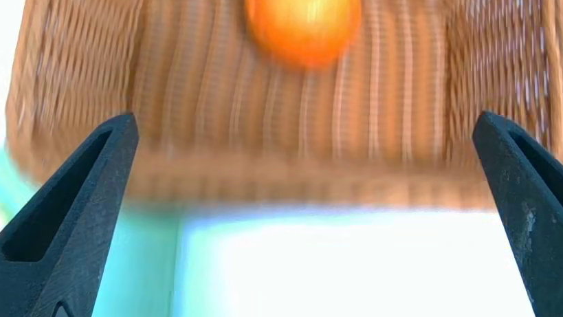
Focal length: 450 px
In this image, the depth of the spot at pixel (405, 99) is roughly 31.9 centimeters.
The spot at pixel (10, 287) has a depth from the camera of 6.6 centimeters.
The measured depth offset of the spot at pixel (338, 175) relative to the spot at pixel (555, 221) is 16.1 centimeters.
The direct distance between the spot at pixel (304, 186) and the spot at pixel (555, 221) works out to 15.5 centimeters.
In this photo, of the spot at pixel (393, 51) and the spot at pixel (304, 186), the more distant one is the spot at pixel (393, 51).
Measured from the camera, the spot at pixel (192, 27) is 32.6 centimeters away.
